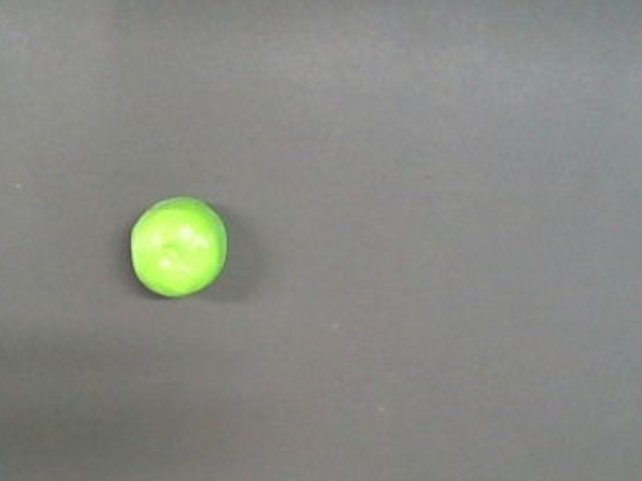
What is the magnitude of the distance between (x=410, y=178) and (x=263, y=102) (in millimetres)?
135

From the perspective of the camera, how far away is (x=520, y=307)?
1.990 ft

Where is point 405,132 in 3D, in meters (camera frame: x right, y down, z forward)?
(0.066, -0.086, 0.576)

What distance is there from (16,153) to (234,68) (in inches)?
7.56

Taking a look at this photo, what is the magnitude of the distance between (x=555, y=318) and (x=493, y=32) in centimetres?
24.2

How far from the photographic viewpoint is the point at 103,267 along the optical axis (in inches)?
22.28

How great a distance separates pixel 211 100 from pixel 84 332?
0.225 m

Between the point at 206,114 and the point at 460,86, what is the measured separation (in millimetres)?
204

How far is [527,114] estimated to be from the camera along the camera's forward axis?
584 millimetres

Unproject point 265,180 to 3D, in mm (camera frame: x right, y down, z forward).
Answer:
(-47, -49, 570)

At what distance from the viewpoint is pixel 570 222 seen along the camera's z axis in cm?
60.0

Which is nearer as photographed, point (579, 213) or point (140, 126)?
point (140, 126)

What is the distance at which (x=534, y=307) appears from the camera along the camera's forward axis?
1.994 feet

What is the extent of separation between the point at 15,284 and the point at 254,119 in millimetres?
246

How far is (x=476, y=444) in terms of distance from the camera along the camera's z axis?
0.620 m

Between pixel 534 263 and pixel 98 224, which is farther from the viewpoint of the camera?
pixel 534 263

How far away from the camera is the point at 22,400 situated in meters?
0.574

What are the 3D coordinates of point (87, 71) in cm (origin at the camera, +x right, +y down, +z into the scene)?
(-18.7, -13.5, 54.4)

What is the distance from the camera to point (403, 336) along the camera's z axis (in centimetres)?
60.0

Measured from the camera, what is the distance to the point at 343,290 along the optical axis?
58.9 centimetres

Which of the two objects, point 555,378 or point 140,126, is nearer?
point 140,126
